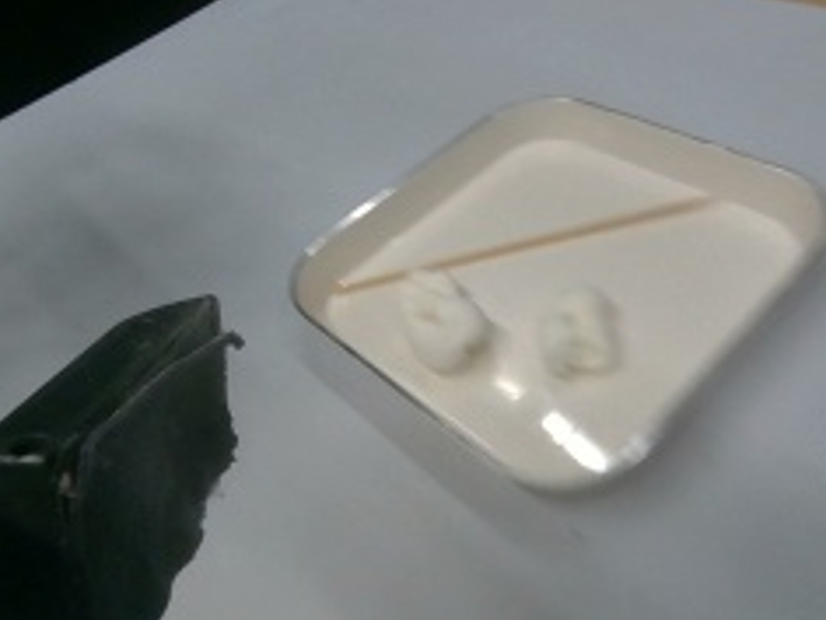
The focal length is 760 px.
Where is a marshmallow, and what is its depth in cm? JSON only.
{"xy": [446, 324], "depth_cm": 26.2}
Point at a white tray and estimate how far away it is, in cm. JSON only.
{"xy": [572, 197], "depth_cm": 30.5}
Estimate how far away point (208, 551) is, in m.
0.232
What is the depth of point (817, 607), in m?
0.184
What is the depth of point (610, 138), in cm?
31.3
